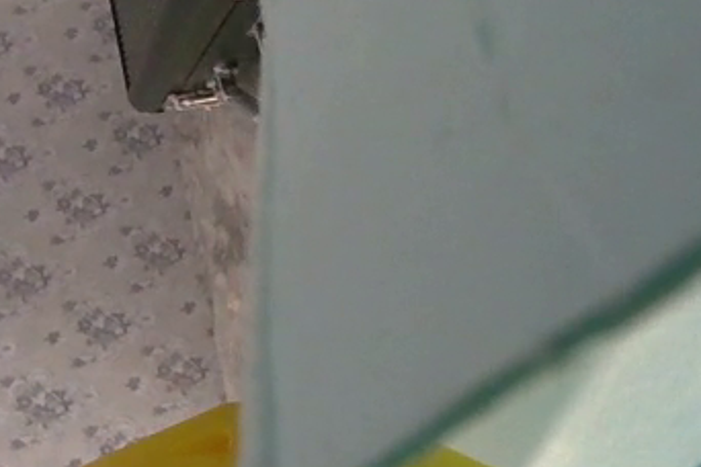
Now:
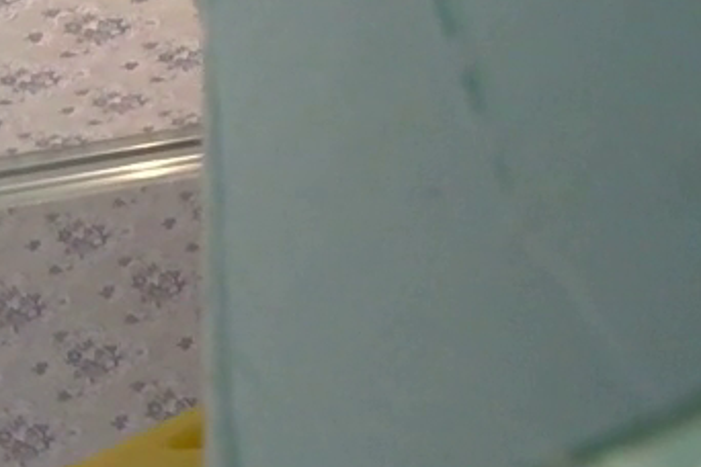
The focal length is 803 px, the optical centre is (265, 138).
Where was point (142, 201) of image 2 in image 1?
out of view
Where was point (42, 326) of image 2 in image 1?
out of view
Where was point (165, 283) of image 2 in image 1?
out of view
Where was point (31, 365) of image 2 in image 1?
out of view
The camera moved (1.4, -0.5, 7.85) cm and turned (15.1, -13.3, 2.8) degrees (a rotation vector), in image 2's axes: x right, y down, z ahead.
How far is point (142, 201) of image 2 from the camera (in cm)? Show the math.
Match in image 1: out of view, so can't triangulate
Depth ≈ 77.9 cm
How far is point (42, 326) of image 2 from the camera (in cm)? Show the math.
Match in image 1: out of view, so can't triangulate
Depth ≈ 72.4 cm
